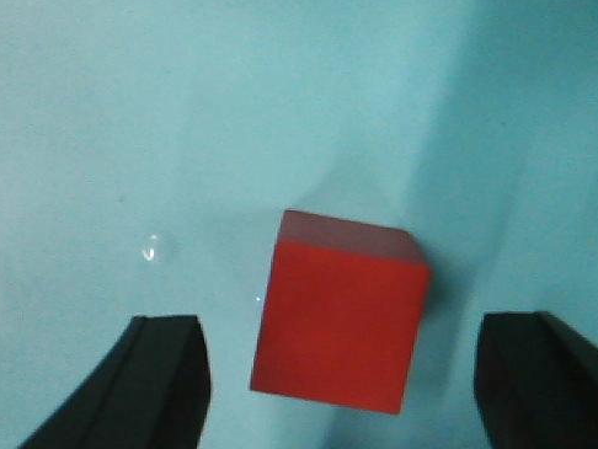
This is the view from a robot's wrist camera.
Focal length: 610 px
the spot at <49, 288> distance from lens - 0.175 m
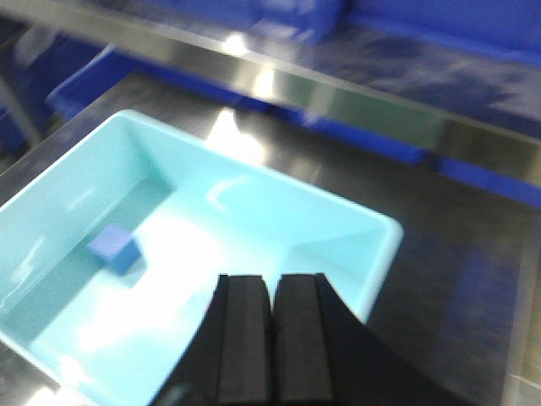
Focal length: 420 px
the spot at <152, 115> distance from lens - 0.621 m
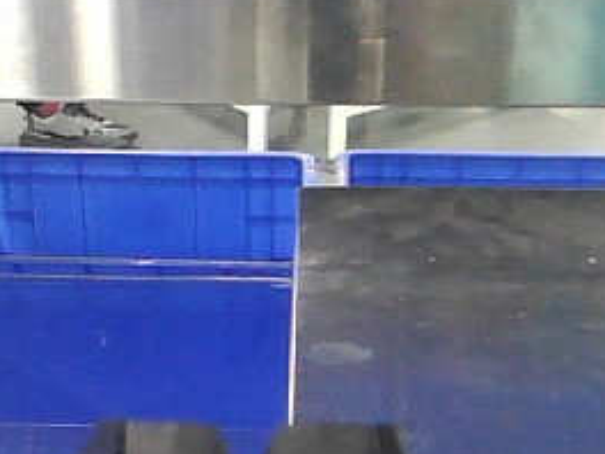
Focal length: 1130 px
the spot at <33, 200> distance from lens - 1.193 m
